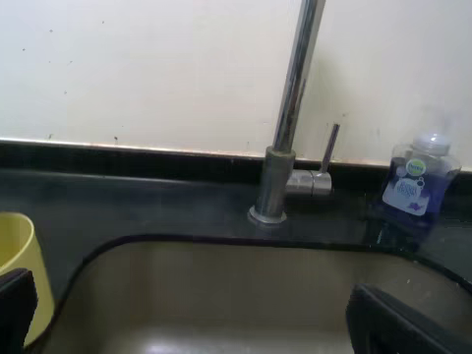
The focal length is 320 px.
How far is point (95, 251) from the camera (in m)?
0.35
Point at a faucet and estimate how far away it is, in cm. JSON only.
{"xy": [283, 181], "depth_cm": 39.8}
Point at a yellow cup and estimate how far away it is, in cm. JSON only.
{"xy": [6, 246], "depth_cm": 25.1}
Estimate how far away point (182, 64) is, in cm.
43.7
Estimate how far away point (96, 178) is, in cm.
48.8
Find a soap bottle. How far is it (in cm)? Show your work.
Position in the image: (425, 168)
Edge pixels: (396, 224), (438, 134)
Apparent size = sqrt((438 - 396)**2 + (224 - 134)**2) = 99 px
Real size ~ 13.1 cm
Distance from the camera = focal length * real size / apparent size = 320 * 13.1 / 99 = 42.3 cm
